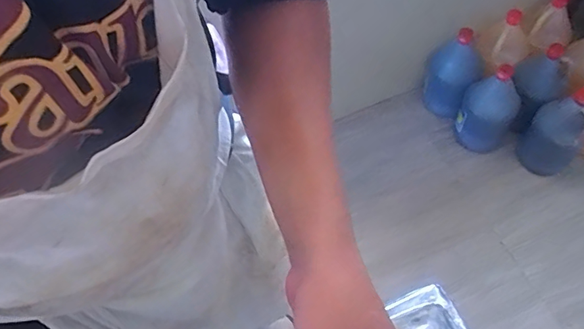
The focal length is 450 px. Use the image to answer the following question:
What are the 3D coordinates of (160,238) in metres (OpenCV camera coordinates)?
(-0.093, 0.054, 0.329)

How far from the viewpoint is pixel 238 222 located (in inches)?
19.85

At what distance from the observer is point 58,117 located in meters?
0.185

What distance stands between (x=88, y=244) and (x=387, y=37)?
150.0cm

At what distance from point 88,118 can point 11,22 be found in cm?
4.8

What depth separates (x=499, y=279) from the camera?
1.273 meters

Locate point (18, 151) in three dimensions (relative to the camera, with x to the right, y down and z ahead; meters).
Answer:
(-0.104, -0.004, 0.183)

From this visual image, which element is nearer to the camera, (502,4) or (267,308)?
(267,308)

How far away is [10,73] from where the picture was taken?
6.57 inches

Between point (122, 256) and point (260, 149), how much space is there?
0.386ft

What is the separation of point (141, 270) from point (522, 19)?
1449mm

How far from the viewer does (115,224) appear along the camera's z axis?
0.277 m

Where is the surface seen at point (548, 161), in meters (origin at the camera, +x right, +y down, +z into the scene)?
(0.793, -0.009, 1.351)

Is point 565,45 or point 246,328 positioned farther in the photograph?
point 565,45

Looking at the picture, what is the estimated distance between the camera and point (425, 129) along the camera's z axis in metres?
1.538

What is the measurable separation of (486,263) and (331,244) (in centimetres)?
119.9

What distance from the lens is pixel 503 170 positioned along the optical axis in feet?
4.743

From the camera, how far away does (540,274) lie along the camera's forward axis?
4.043ft

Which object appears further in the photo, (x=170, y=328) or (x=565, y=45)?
(x=565, y=45)

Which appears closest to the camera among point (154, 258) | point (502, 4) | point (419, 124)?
point (154, 258)

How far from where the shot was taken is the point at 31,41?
0.535ft

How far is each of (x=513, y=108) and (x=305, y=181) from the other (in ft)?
4.192

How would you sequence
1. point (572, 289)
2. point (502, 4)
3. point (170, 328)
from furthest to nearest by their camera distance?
1. point (502, 4)
2. point (572, 289)
3. point (170, 328)
